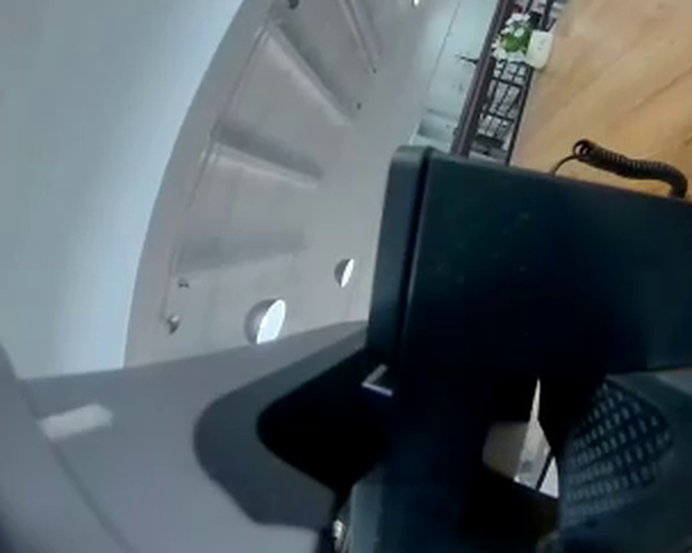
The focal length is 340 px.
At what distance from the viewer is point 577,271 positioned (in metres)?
0.067

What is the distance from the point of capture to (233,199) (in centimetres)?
463.8

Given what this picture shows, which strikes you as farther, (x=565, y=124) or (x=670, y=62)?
(x=565, y=124)

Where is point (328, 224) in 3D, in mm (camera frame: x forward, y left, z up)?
(6787, 343, 981)

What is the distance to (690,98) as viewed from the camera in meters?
0.175

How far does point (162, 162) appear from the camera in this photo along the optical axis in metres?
1.518

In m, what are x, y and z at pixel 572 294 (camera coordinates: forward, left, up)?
(0.068, -0.050, -0.007)

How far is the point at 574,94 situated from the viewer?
50.1cm

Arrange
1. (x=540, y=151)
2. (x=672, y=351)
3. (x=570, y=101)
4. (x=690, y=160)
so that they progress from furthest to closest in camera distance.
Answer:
1. (x=540, y=151)
2. (x=570, y=101)
3. (x=690, y=160)
4. (x=672, y=351)

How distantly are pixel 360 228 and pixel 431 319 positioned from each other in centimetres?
673.5

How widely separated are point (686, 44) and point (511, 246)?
1.221 ft

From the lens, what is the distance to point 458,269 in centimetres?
7.4

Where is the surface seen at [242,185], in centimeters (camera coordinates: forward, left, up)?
(469.7, 142.5, 114.7)

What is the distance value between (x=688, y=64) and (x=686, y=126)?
0.073m

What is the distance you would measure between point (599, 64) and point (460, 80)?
6.360m

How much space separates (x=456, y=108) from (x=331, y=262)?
3888 millimetres

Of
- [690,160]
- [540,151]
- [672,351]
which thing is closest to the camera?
[672,351]

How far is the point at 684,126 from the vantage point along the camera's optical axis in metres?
0.188

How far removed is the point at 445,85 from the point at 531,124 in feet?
19.323

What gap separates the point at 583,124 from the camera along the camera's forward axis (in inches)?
17.26

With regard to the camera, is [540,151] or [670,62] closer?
[670,62]

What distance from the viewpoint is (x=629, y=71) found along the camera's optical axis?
291 millimetres
